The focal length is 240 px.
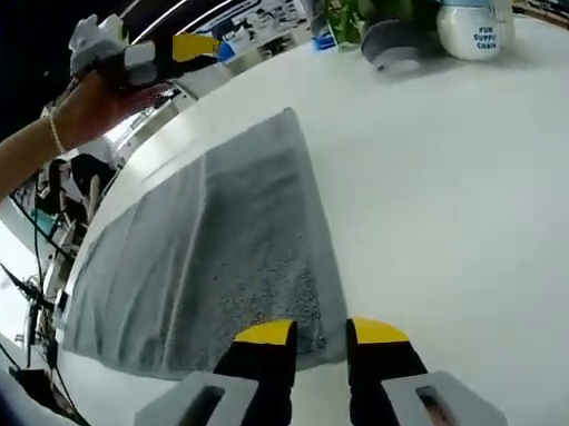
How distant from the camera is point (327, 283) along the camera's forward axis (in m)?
0.14

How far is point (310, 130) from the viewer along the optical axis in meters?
0.27

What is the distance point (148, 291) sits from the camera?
9.12 inches

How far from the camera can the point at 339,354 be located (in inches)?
4.38

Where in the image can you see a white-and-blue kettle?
(467,16)

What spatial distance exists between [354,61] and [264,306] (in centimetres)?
45.6

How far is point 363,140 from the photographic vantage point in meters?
0.21

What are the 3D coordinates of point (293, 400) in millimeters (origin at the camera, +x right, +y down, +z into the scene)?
(1, 108, 104)

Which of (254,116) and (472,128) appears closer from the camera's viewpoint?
(472,128)

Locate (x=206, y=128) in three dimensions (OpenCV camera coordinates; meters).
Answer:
(-0.185, -0.194, 0.504)

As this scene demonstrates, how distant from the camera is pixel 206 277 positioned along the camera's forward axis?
0.653 feet

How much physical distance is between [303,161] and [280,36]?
2.58 metres

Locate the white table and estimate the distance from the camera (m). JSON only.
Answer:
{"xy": [480, 200], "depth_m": 0.119}

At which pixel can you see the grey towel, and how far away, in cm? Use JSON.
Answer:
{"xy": [224, 257], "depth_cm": 20.4}

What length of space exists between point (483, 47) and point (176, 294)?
1.681 ft

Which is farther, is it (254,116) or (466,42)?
(254,116)

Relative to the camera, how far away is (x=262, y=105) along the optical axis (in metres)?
0.42

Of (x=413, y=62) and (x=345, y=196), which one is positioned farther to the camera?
(x=413, y=62)

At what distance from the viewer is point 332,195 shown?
18.8 cm

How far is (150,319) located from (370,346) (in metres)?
0.23
